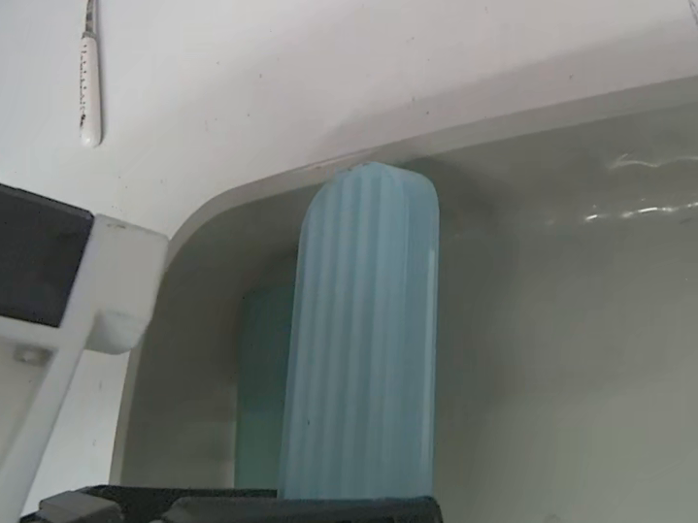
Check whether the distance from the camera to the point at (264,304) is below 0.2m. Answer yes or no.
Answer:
No
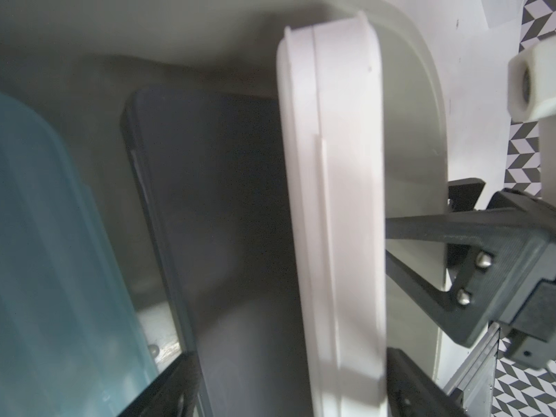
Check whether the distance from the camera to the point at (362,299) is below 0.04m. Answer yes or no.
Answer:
No
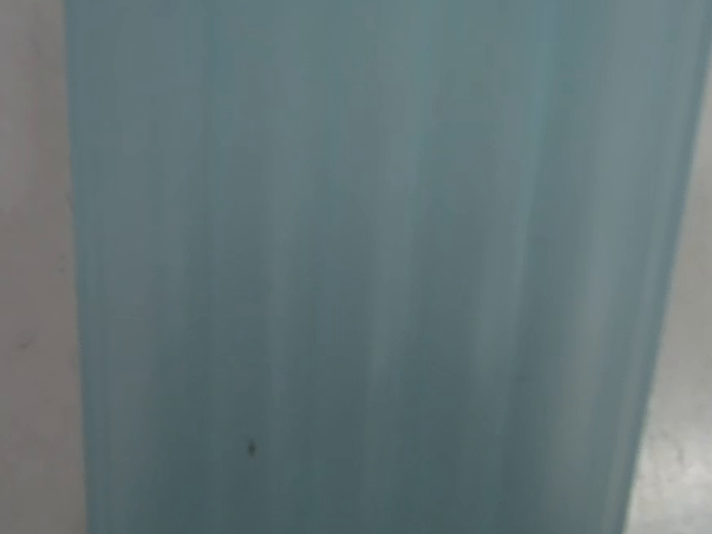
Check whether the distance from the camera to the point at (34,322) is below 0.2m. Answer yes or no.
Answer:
Yes
